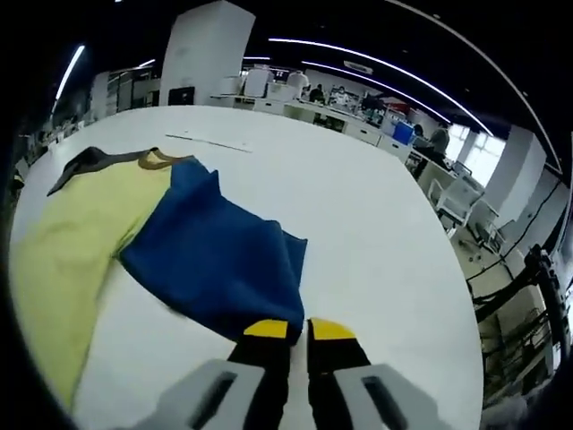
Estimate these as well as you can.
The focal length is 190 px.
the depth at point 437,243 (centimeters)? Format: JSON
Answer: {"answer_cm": 27.5}
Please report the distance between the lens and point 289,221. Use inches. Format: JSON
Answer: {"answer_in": 8.7}
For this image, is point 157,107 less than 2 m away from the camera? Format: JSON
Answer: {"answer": true}
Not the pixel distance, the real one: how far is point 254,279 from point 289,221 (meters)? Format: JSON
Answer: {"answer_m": 0.100}
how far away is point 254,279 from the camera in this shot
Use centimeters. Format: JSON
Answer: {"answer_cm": 13.5}
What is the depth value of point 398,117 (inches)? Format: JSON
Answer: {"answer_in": 162.8}
